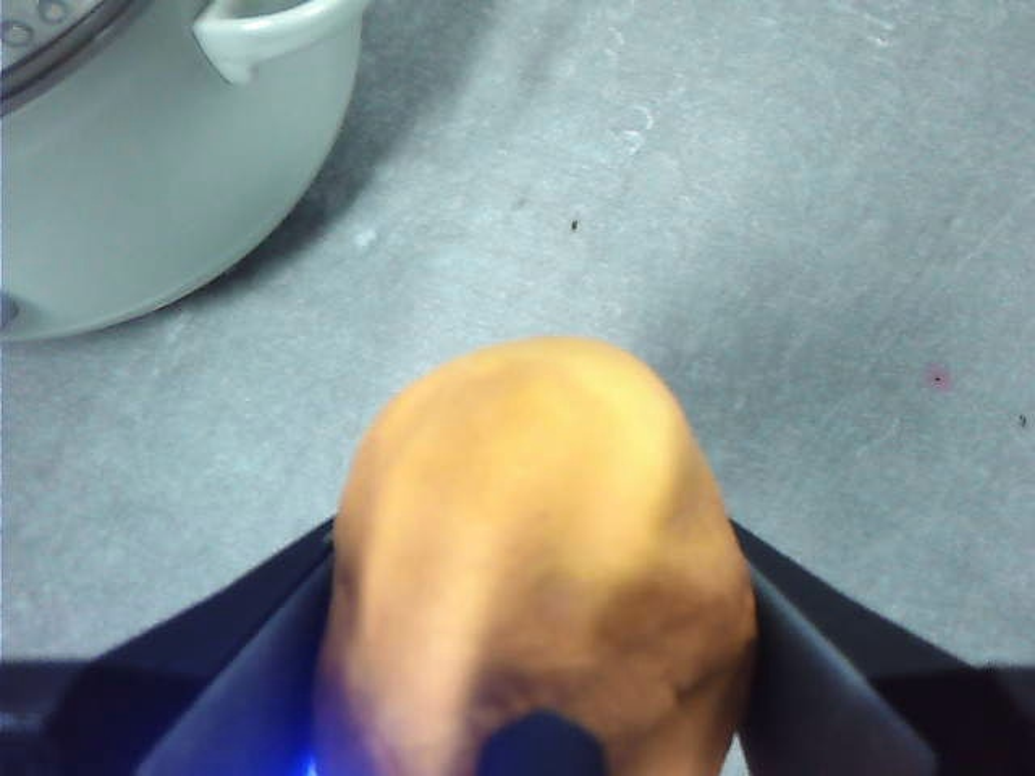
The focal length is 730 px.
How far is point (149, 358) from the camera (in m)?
0.29
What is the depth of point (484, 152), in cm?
31.1
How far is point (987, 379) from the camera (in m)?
0.30
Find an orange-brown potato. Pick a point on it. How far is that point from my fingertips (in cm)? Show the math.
Where the fingertips would meet: at (529, 526), depth ≈ 13.4 cm
Orange-brown potato: at (537, 553), depth ≈ 8.2 cm
Ahead = object depth - fingertip depth = 8.2 - 13.4 = -5.2 cm
Right of the fingertips ≈ 0.1 cm
Down from the fingertips ≈ -0.7 cm
Distance = sqrt(ahead^2 + right^2 + down^2) = sqrt((-5.2)^2 + 0.1^2 + (-0.7)^2) = 5.2 cm
